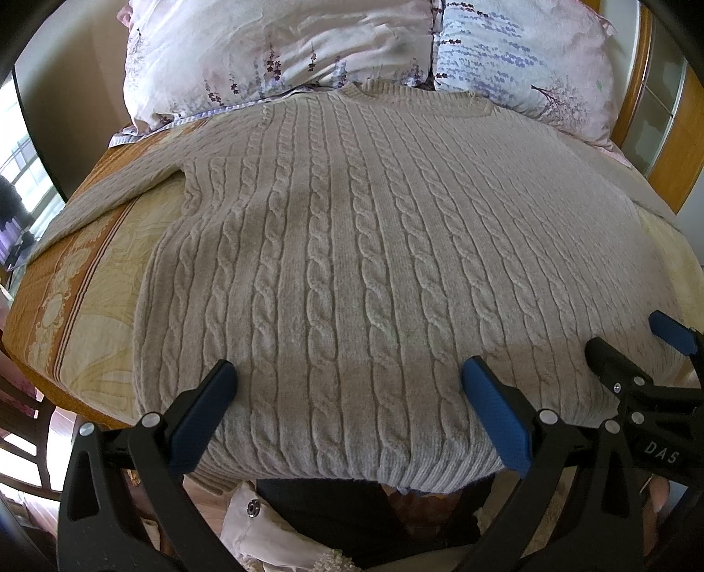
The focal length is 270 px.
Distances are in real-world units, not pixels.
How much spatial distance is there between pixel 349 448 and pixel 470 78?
17.92 inches

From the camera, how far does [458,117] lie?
277 millimetres

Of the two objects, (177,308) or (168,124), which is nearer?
(177,308)

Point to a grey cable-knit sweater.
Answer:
(352,264)

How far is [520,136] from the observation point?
0.259 m

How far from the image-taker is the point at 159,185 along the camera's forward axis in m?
0.215

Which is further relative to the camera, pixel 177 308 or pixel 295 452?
pixel 177 308

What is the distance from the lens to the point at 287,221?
15.9cm

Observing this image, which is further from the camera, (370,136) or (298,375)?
(370,136)

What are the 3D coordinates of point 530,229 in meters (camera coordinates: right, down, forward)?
(0.129, -0.042, 0.159)

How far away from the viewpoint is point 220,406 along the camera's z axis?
0.091m

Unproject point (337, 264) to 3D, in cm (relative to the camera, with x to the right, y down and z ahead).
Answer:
(-0.7, -1.2, 14.2)

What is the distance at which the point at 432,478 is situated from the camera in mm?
94

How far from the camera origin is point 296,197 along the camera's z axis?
169 mm

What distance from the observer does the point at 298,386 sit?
0.110m

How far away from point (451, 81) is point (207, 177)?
363 mm

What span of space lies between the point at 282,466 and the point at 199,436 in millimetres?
41

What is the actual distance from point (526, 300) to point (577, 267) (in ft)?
0.218
